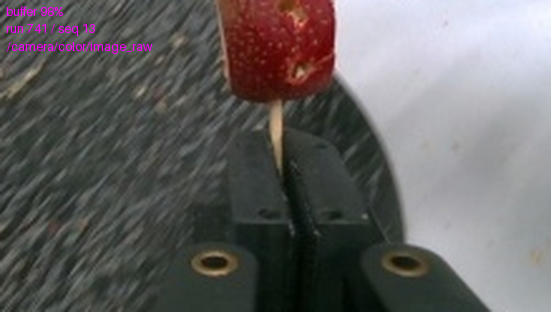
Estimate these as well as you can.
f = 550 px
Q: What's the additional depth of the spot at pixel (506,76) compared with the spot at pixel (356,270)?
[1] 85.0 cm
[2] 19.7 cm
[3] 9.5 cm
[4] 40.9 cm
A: [2] 19.7 cm
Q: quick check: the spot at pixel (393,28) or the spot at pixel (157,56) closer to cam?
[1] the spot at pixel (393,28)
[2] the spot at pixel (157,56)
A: [2] the spot at pixel (157,56)
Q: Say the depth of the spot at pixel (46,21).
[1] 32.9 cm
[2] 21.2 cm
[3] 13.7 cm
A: [2] 21.2 cm
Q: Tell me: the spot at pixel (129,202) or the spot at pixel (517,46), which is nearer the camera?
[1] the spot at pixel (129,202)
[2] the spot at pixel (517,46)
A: [1] the spot at pixel (129,202)
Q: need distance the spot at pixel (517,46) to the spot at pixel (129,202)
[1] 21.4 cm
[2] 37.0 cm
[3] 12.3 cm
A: [1] 21.4 cm
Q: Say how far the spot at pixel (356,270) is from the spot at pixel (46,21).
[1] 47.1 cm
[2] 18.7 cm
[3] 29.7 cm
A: [2] 18.7 cm
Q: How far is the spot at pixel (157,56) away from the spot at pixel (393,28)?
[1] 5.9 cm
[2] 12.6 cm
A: [2] 12.6 cm
